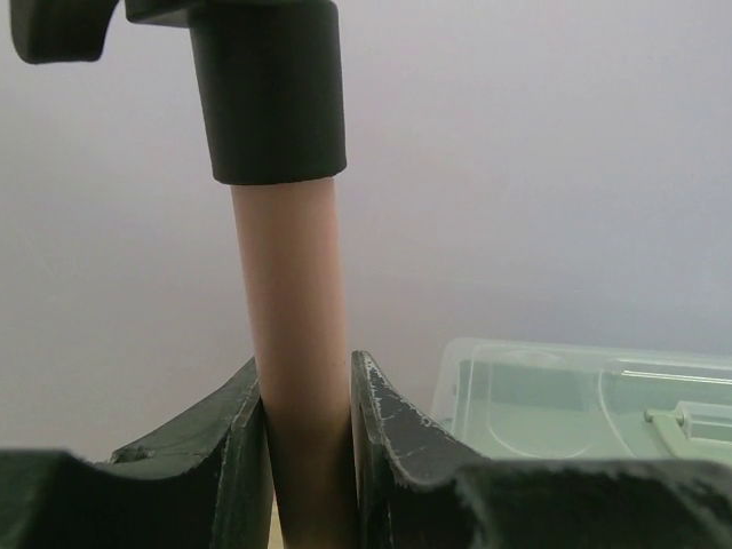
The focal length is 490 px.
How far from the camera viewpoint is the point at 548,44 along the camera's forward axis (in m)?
0.418

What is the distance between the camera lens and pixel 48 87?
0.348m

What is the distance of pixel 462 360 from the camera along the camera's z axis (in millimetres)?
425

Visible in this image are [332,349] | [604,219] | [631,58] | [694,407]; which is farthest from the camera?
[604,219]

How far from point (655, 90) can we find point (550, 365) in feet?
0.775

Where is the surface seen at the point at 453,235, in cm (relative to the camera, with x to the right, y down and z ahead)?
(8.5, -3.9, 48.7)

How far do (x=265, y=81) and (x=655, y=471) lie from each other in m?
0.071

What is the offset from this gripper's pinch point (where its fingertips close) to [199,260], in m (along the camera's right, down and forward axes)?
(-0.143, -0.039, 0.312)

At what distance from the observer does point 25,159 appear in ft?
1.107

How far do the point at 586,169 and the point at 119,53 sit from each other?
404 mm

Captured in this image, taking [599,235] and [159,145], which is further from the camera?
[599,235]

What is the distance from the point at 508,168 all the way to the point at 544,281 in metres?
0.113

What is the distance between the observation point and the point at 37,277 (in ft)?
1.149

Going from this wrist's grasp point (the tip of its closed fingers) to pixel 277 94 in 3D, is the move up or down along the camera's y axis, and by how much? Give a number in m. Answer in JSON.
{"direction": "up", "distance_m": 0.054}

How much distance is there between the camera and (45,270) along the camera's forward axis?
1.163 ft

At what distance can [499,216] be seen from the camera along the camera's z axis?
471 mm

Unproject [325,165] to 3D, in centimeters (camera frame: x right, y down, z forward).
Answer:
(-0.7, -1.9, 8.6)

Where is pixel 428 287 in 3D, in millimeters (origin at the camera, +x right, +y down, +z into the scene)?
(63, 13, 508)

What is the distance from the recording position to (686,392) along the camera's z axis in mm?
353

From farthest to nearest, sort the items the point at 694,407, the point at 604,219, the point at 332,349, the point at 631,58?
1. the point at 604,219
2. the point at 631,58
3. the point at 694,407
4. the point at 332,349

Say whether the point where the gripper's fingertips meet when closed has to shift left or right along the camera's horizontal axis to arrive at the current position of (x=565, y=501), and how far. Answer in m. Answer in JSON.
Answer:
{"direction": "right", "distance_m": 0.027}

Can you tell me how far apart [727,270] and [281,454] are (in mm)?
453

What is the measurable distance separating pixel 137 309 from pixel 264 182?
0.398 m

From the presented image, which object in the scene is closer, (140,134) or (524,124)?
(140,134)

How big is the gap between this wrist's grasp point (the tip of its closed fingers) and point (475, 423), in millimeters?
228

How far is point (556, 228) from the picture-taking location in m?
0.460
